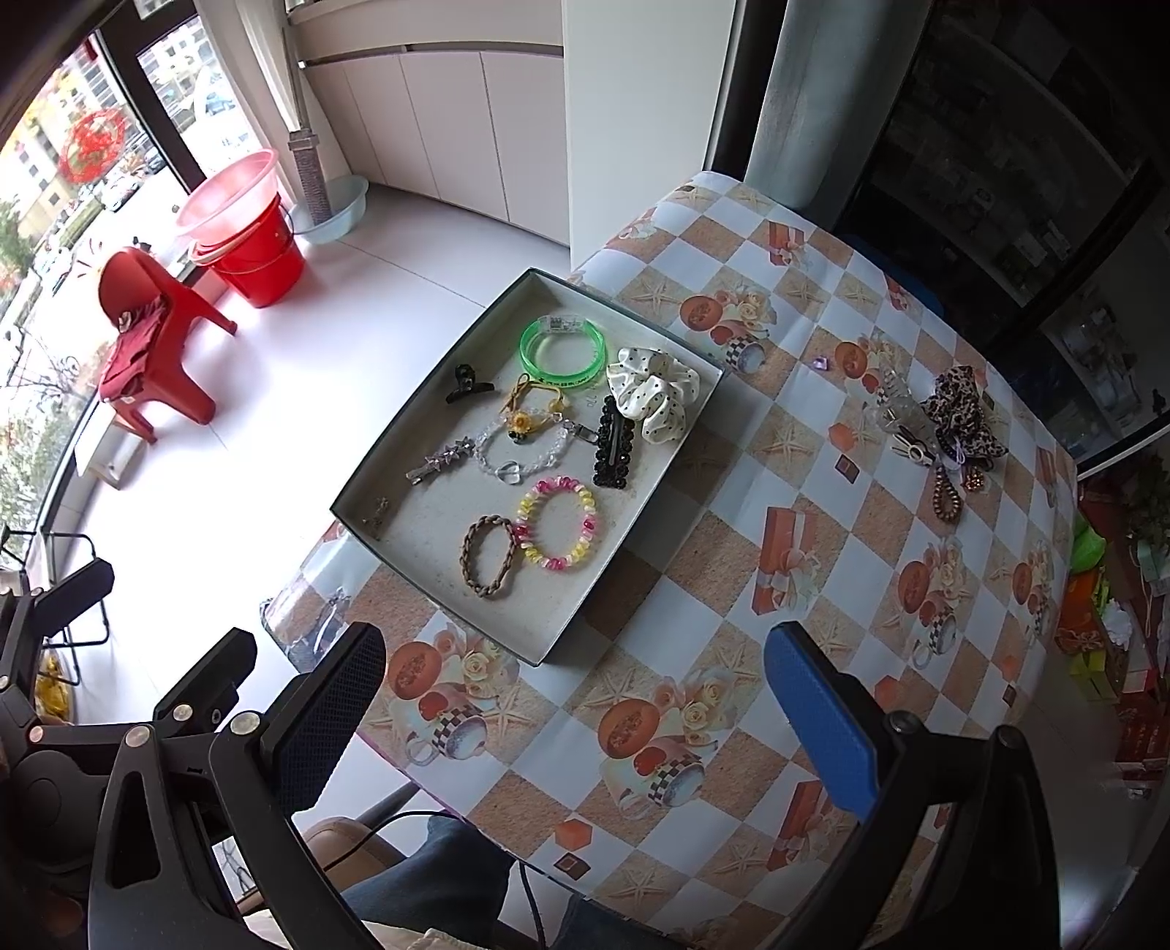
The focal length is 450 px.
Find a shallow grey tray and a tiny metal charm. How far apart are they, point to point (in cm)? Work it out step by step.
Shallow grey tray: pixel (424, 522), depth ≈ 36.0 cm
Tiny metal charm: pixel (489, 519), depth ≈ 35.5 cm
Gap in the image plane ≈ 5.7 cm
Depth gap = 36.0 − 35.5 = 0.5 cm
Straight-line distance = √(gap in the image plane² + depth gap²) = √(5.7² + 0.5²) = 5.7 cm
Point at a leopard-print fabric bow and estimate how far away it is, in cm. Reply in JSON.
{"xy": [956, 410], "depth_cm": 35.4}
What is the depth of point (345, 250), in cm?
120.6
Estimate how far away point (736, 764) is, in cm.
30.4
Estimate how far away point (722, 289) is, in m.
0.432
